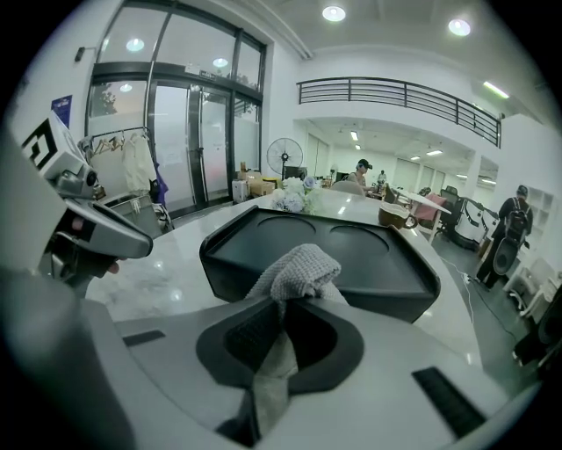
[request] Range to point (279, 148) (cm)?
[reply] 258.0
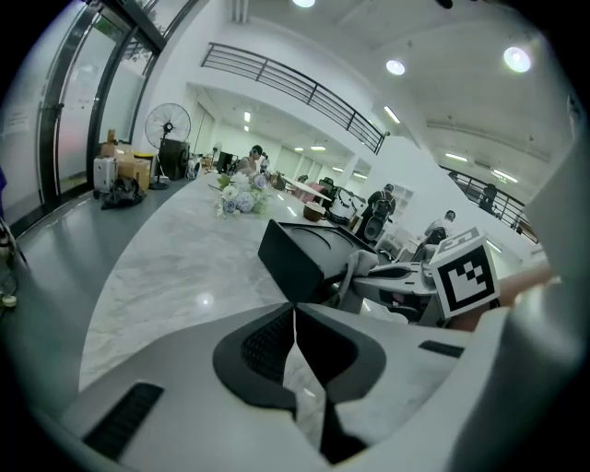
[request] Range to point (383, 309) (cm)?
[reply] 26.3
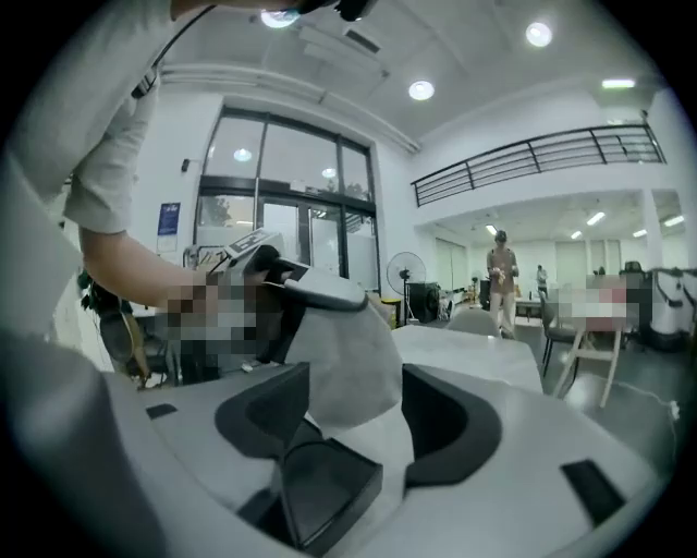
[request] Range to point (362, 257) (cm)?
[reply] 349.8
